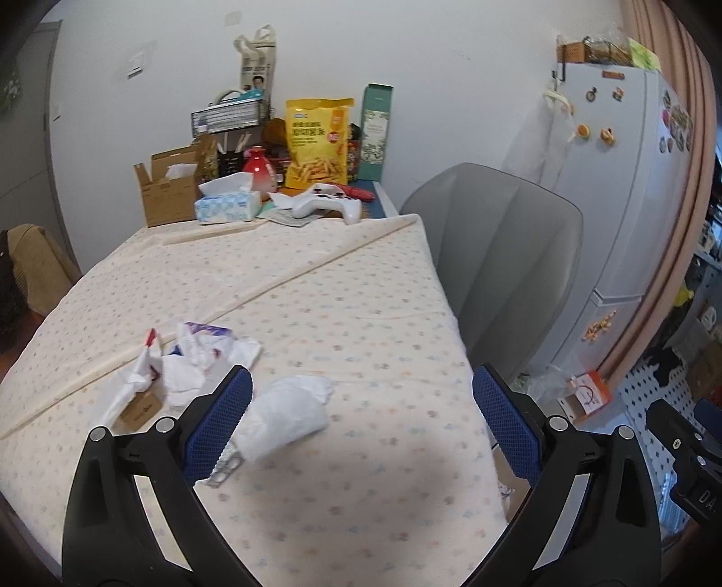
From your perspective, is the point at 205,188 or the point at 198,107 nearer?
the point at 205,188

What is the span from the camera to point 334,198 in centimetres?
58.0

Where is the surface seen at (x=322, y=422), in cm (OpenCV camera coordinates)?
(-3.3, 11.4, 21.7)

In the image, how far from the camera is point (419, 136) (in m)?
0.912

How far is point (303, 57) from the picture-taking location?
713 mm

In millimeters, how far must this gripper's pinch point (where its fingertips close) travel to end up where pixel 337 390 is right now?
142

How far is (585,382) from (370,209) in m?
1.268

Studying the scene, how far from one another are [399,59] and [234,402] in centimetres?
109.9

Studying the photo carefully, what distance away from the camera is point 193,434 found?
61 mm

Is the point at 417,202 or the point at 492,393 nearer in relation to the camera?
the point at 492,393

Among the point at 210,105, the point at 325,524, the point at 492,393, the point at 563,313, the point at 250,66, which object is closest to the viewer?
the point at 492,393

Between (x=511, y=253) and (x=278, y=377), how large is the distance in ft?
1.728

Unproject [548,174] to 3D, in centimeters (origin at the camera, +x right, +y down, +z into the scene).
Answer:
(77.1, -47.4, 88.3)

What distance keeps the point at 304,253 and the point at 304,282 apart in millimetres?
61

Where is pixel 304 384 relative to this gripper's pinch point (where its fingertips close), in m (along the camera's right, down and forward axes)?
(-0.050, 0.050, 0.103)

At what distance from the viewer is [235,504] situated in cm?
15.1

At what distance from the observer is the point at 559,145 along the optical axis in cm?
77.4

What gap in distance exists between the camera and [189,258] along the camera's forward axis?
42.5cm

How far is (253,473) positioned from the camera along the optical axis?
0.580 ft

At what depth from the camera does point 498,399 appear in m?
0.084

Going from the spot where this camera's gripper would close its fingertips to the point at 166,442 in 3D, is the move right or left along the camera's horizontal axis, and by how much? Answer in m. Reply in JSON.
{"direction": "left", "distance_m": 0.054}

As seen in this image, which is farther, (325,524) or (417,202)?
(417,202)

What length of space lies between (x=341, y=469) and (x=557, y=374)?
0.998 m

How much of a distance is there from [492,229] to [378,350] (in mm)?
462

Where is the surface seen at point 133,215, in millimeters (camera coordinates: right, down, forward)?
(-1076, -349, 950)

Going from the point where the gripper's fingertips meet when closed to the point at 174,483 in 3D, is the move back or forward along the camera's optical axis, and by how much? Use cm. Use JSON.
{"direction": "back", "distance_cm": 8.9}

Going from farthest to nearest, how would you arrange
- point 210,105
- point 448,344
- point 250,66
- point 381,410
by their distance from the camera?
1. point 210,105
2. point 250,66
3. point 448,344
4. point 381,410
